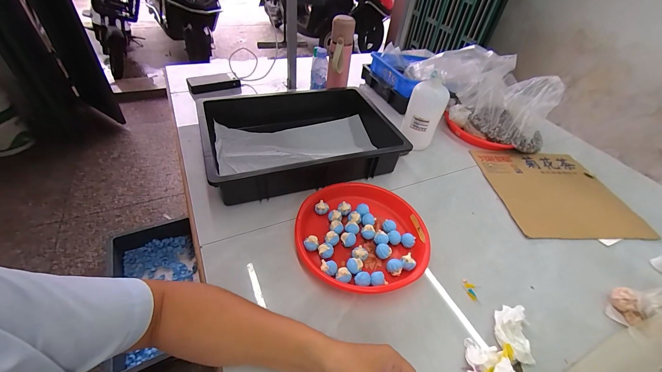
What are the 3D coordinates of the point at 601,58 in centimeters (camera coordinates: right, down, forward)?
(161.5, -75.9, 169.2)

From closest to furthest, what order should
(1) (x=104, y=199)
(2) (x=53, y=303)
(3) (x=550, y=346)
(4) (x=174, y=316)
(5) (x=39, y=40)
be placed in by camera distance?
(2) (x=53, y=303), (4) (x=174, y=316), (3) (x=550, y=346), (1) (x=104, y=199), (5) (x=39, y=40)

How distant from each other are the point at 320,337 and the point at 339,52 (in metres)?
0.706

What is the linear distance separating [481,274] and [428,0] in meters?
2.470

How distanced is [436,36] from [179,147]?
225.9 centimetres

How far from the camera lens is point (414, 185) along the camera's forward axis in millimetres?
700

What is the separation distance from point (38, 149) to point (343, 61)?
5.926 feet

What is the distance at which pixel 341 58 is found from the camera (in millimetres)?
798

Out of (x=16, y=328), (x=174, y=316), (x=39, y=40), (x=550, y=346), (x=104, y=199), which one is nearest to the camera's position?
(x=16, y=328)

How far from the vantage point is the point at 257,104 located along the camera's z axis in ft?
2.440

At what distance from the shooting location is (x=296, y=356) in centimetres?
35.1

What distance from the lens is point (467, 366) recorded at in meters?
0.415

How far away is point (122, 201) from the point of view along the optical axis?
141.9 centimetres

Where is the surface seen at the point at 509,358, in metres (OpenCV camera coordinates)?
(0.265, 0.256, 0.421)

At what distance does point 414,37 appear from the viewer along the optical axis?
2.566 meters

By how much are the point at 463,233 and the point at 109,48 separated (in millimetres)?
2672

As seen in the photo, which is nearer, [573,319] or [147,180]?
[573,319]

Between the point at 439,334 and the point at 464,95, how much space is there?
705 mm

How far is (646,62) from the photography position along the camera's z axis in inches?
60.57

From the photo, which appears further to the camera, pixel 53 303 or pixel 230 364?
pixel 230 364

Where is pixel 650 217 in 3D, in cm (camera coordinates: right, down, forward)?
(76.9, 7.6, 68.3)

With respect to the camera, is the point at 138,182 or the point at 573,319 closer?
the point at 573,319

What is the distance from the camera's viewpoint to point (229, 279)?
47.2 centimetres
